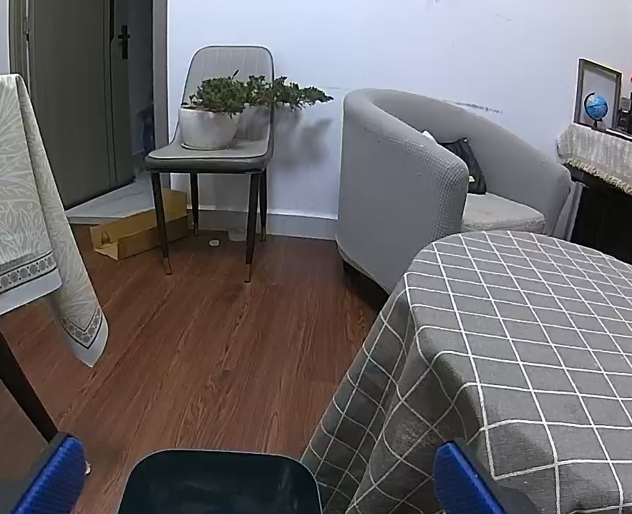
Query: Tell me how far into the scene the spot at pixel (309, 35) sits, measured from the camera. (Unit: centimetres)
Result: 163.3 cm.
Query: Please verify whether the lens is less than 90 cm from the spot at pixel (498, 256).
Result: Yes.
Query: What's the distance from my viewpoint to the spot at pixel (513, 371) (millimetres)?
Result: 283 mm.
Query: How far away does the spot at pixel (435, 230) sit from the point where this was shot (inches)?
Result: 42.9 in.
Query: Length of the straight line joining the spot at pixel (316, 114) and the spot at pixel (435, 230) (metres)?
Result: 0.893 m.
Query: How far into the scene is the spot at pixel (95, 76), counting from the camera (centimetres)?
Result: 224.3 cm.
